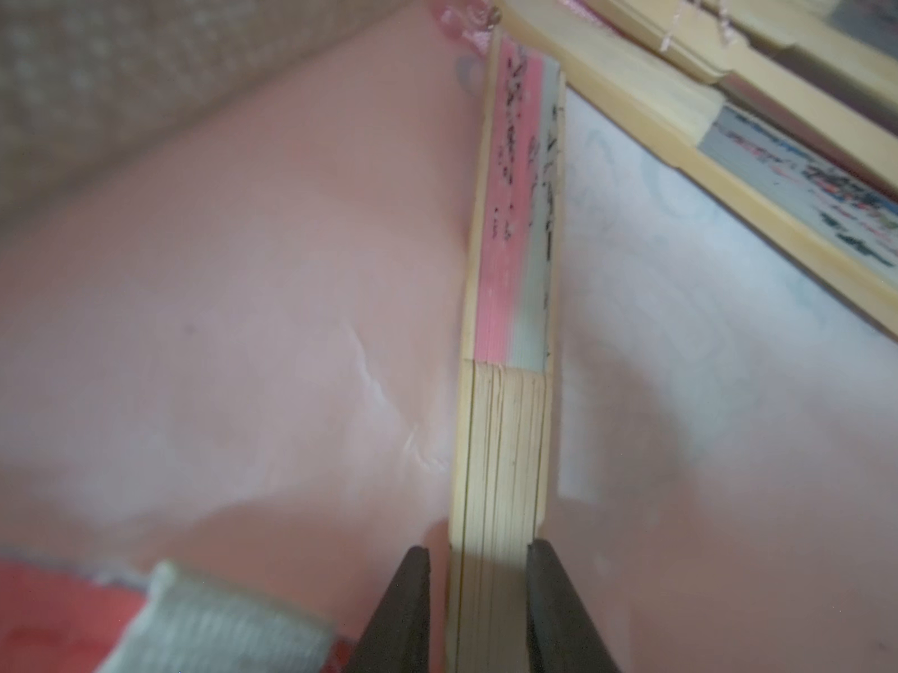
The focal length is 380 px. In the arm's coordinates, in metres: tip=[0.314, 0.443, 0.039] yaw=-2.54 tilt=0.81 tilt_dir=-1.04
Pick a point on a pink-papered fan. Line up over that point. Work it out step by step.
Pink-papered fan: at (505, 453)
Where the gripper would land: (454, 561)
Offset right in the image ≈ 0.014 m
Offset up in the image ≈ 0.024 m
Image right, in the arm's axes = (cos(yaw), sin(yaw)) = (cos(-2.54), sin(-2.54)) = (-0.824, -0.566)
Image up, in the arm's axes = (-sin(yaw), cos(yaw)) = (0.566, -0.824)
Move = offset right × image right + offset up × image up = 0.014 × (-0.824, -0.566) + 0.024 × (0.566, -0.824) = (0.002, -0.028) m
Goal = tip + move = (0.314, 0.443) + (0.002, -0.028) = (0.316, 0.415) m
Distance to move = √(0.002² + (-0.028)²) = 0.028 m
Lined up to begin with (within 0.02 m)? 0.028 ≥ 0.02, so no
